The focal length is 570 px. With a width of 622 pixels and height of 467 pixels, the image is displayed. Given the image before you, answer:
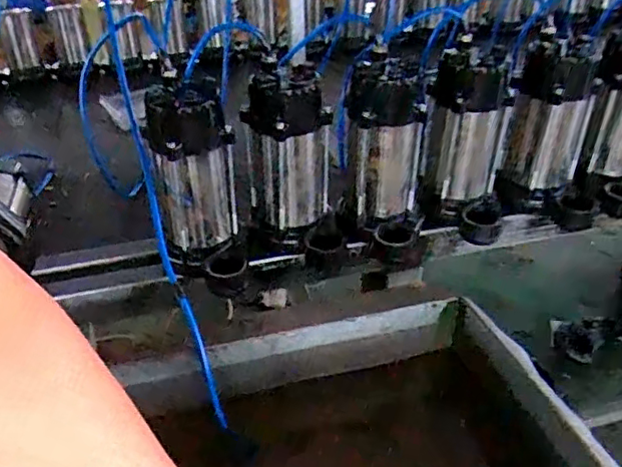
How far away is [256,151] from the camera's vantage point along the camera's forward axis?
0.733m

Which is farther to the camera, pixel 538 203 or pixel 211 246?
pixel 538 203

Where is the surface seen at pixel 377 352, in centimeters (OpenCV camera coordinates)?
(8.3, 14.9, 72.2)

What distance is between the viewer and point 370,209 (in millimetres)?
796

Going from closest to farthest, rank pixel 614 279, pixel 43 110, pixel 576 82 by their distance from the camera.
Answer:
pixel 576 82 → pixel 43 110 → pixel 614 279

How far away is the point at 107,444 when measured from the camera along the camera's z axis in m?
0.304

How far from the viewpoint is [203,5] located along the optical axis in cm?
145.2

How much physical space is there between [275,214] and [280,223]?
14 mm

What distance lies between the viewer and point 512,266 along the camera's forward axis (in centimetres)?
208.3

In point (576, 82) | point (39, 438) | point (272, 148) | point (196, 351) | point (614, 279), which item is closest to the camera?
point (39, 438)

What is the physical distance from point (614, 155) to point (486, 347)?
45.3 cm

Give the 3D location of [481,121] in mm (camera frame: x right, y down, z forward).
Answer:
(230, -151, 788)

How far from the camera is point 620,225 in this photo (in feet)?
7.010

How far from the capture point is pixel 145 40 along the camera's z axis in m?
1.426

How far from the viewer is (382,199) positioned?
0.785 metres

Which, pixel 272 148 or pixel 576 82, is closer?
pixel 272 148

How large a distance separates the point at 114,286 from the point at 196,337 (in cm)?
16.4

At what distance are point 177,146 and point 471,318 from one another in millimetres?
401

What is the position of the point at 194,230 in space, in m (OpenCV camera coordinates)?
(-0.149, -0.003, 0.726)

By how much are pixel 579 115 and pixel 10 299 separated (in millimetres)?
808

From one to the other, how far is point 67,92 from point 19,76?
4.91 inches

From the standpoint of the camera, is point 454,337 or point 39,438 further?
point 454,337

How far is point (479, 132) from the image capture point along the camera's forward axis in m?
0.800
